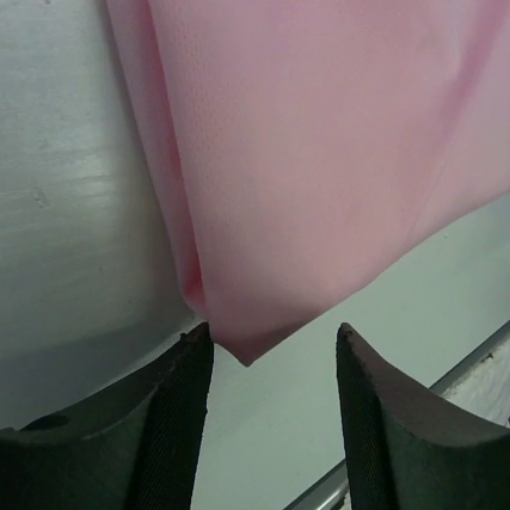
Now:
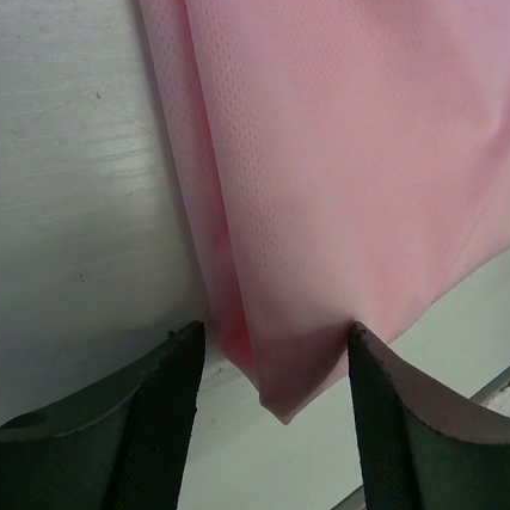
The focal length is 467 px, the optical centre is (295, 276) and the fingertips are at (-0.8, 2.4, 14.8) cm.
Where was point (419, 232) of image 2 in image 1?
[387, 175]
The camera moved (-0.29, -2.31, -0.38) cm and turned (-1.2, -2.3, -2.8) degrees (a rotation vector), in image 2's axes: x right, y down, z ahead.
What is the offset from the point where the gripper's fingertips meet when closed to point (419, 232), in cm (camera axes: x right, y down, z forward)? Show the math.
Same point in image 1: (387, 175)
Lens distortion: small
Corrected for the turn = (387, 175) rotated by (1.2, 2.3, 2.8) degrees = (412, 169)
Parallax in y = 169 − 232 = -63 px
Pixels from centre = 169 − 276 = -107 px
Depth = (focal length × move down − pixels from centre × move ahead) ÷ parallax = (467 × (-2.31) − (-107) × (-0.38)) ÷ (-63) = (-1078.77 − 40.66) ÷ (-63) = -1119.43 ÷ (-63) = 17.8 cm
Right of the camera = (x − centre x) × depth ÷ focal length = (419 − 295) × 17.8 ÷ 467 = 4.7 cm
Down from the camera = (y − centre y) × depth ÷ focal length = (232 − 276) × 17.8 ÷ 467 = -1.7 cm
From the fingertips = (right, down, depth) − fingertips = (4.7, -1.7, 17.8) − (-0.8, 2.4, 14.8) = (5.5, -4.1, 3.0) cm
Between the fingers? no
